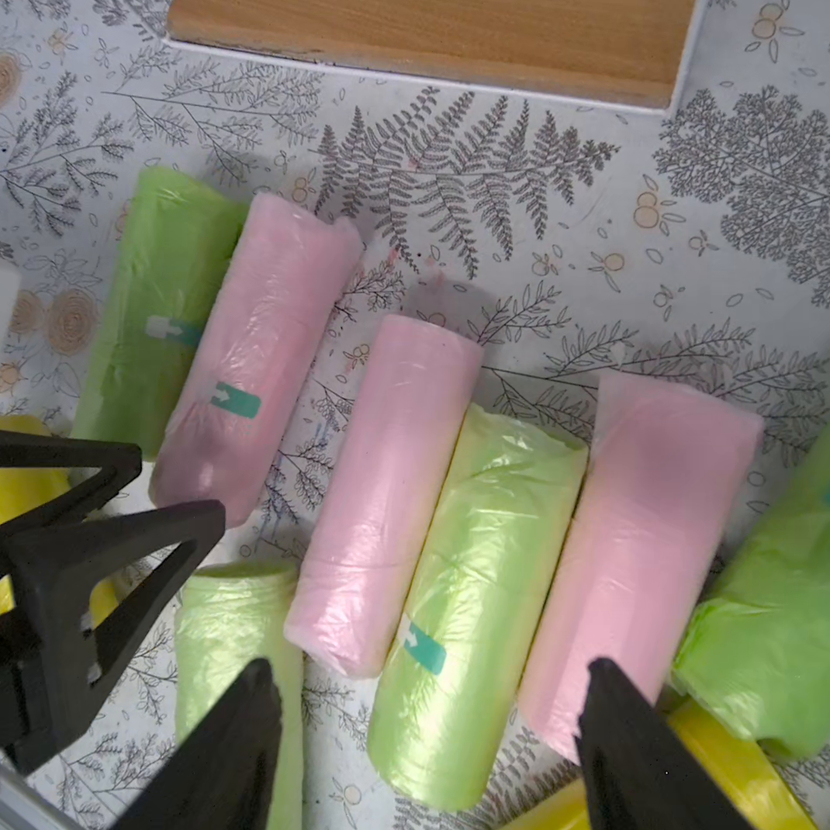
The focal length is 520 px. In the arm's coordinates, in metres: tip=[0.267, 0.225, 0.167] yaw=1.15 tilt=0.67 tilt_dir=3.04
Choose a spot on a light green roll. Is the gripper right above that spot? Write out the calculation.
Light green roll: at (478, 593)
Going straight down, the gripper lands at: (501, 583)
Gap right in the picture ≈ -0.009 m
Gap up in the picture ≈ -0.004 m
Picture right, in the arm's axes = (cos(yaw), sin(yaw)) = (cos(1.15), sin(1.15)) = (0.408, 0.913)
Picture up, in the arm's axes = (-sin(yaw), cos(yaw)) = (-0.913, 0.408)
Move = gap right × picture right + gap up × picture up = -0.009 × (0.408, 0.913) + (-0.004) × (-0.913, 0.408) = (0.000, -0.010) m
Target = tip + move = (0.267, 0.225) + (0.000, -0.010) = (0.267, 0.215) m
Length of the move = √(0.000² + (-0.010)²) = 0.010 m
Lined up (within 0.02 m)? 0.010 < 0.02, so yes
